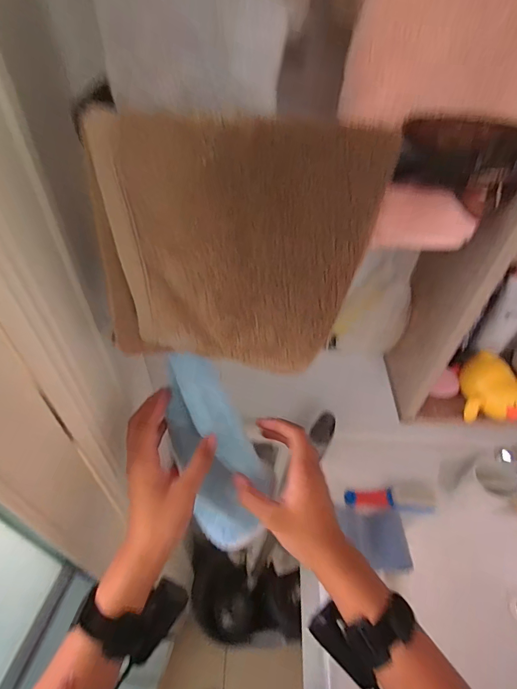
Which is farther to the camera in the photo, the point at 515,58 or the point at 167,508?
the point at 167,508

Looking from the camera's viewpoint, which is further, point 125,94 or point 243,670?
point 243,670

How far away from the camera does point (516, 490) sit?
616 mm

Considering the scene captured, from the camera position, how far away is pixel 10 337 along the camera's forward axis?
0.845 ft

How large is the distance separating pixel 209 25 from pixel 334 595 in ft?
1.351

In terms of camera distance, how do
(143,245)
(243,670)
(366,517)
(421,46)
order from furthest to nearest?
(243,670)
(366,517)
(143,245)
(421,46)

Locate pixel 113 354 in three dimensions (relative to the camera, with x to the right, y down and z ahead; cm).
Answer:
(-15.0, 1.0, 38.3)

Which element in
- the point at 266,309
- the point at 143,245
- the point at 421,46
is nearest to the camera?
the point at 421,46

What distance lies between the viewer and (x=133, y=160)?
20.0 cm

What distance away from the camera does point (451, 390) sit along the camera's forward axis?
43.6 cm

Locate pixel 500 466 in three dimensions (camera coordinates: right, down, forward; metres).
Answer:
(0.410, 0.206, 0.627)

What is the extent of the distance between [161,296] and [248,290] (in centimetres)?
6.3

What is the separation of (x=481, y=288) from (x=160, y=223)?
245mm

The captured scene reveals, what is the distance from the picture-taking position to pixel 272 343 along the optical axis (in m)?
0.288

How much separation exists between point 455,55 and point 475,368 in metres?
0.340

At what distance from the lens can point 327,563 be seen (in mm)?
331

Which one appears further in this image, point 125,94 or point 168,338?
point 168,338

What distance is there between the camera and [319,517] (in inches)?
13.45

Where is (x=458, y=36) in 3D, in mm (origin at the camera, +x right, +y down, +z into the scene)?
(96, -147, 178)

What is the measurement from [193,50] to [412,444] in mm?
695

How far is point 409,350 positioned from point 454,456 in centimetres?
36.9

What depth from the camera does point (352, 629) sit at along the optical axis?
318mm

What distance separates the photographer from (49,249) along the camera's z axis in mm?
262
